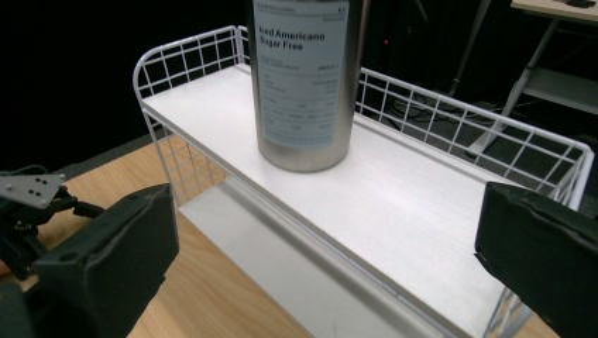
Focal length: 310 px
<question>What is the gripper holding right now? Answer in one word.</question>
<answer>Nothing</answer>
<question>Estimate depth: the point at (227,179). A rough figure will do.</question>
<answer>21 in.</answer>
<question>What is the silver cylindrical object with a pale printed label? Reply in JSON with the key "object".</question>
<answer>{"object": "can"}</answer>
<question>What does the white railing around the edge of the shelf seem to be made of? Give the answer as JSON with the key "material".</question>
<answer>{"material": "metal wire"}</answer>
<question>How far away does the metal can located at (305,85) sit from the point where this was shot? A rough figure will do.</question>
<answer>8 in.</answer>
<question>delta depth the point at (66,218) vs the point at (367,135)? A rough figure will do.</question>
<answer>7 in.</answer>
